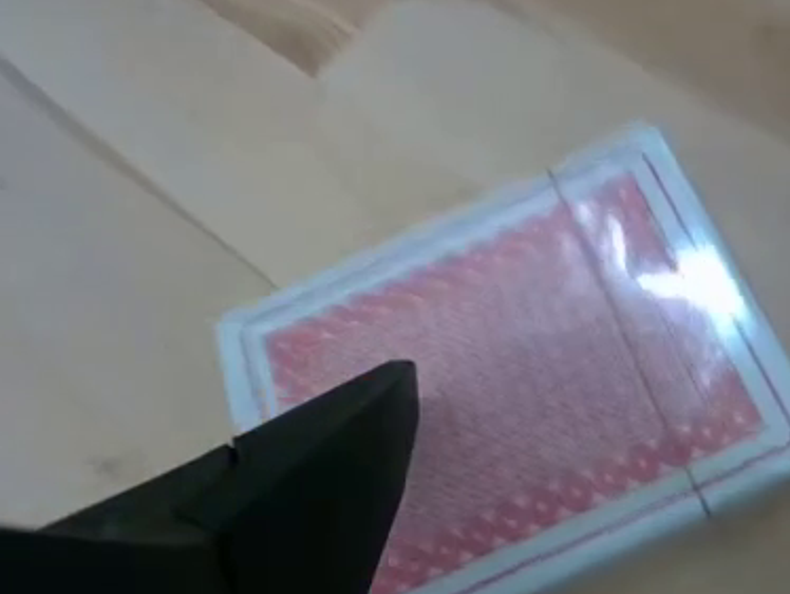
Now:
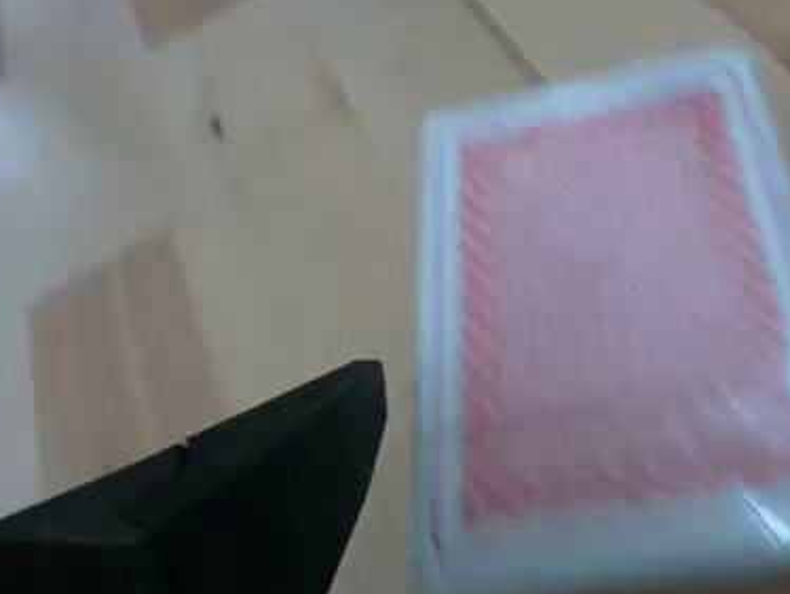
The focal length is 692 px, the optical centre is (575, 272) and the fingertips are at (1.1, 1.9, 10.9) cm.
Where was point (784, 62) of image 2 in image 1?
[273, 45]
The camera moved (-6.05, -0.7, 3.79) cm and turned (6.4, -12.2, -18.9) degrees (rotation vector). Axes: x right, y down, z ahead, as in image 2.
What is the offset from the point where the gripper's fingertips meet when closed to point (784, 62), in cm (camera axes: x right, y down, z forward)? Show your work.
Match in image 1: (273, 45)
Lens distortion: small
With the camera's turn undone = (273, 45) rotated by (-6.4, 12.2, 18.9) degrees = (508, 82)
Parallax in x = 508 − 784 = -276 px
Pixels from centre = 508 − 575 = -67 px
Depth = (focal length × move right − pixels from centre × move ahead) ÷ parallax = (692 × (-6.05) − (-67) × 3.79) ÷ (-276) = (-4186.6 − (-253.93)) ÷ (-276) = -3932.67 ÷ (-276) = 14.2 cm
Right of the camera = (x − centre x) × depth ÷ focal length = (784 − 575) × 14.2 ÷ 692 = 4.3 cm
Down from the camera = (y − centre y) × depth ÷ focal length = (62 − 272) × 14.2 ÷ 692 = -4.3 cm
From the fingertips = (right, down, depth) − fingertips = (4.3, -4.3, 14.2) − (1.1, 1.9, 10.9) = (3.2, -6.2, 3.3) cm
If I closed now, would that point be between the fingertips? no
